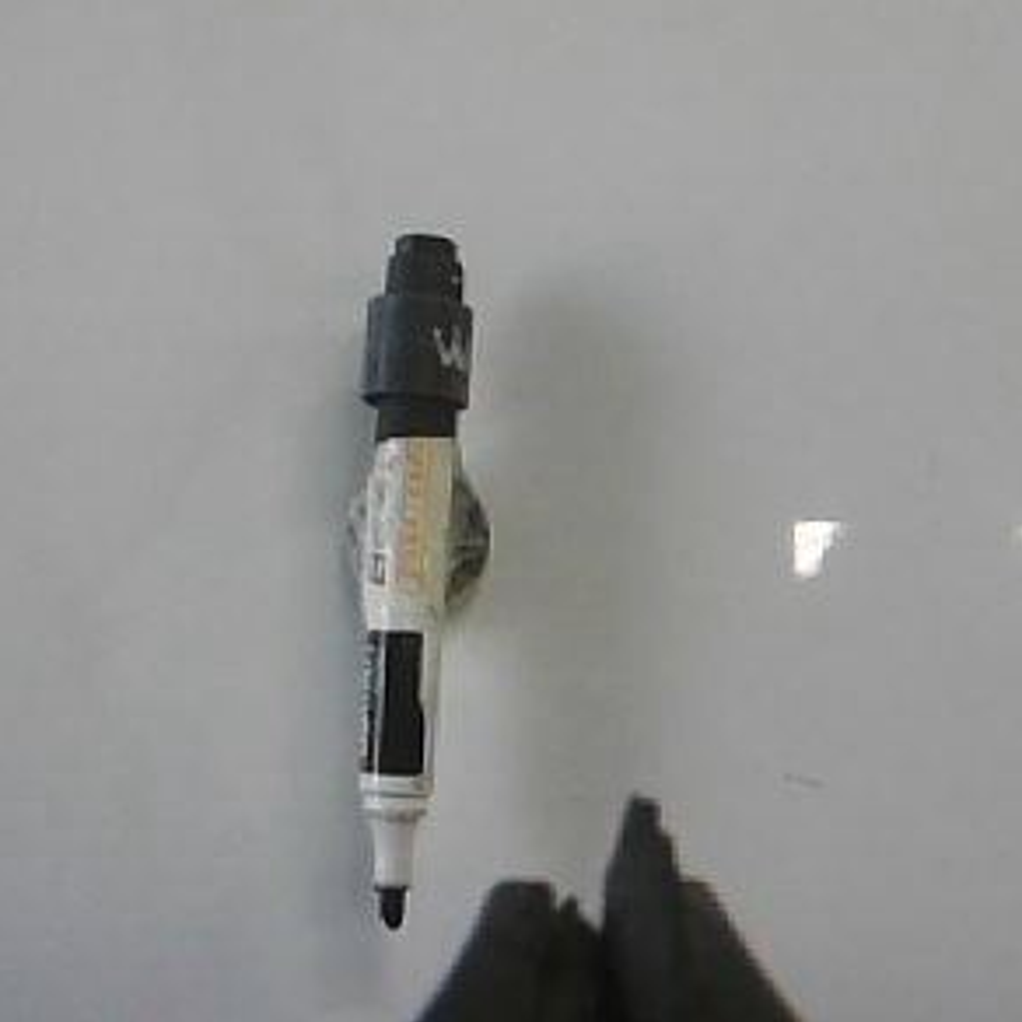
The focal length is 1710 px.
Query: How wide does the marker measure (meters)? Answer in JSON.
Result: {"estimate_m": 0.017}
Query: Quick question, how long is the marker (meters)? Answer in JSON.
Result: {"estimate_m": 0.128}
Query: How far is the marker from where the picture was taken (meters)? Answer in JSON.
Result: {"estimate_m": 0.339}
